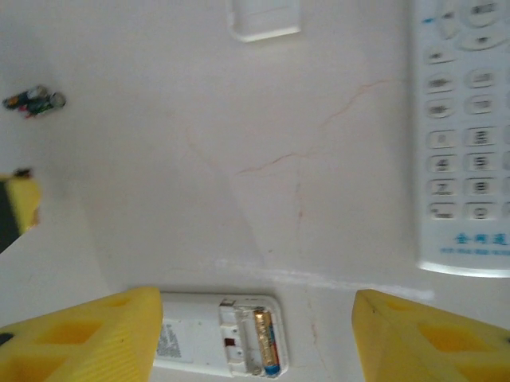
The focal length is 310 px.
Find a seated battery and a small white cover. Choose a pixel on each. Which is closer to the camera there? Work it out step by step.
Seated battery: pixel (266, 342), depth ≈ 19.2 cm
Small white cover: pixel (264, 20), depth ≈ 17.1 cm
Comparison: 17.1 < 19.2
Answer: small white cover
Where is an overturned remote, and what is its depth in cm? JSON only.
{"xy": [191, 338], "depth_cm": 20.5}
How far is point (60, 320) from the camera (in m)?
0.070
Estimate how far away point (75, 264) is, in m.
0.259
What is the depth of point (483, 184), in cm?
12.8
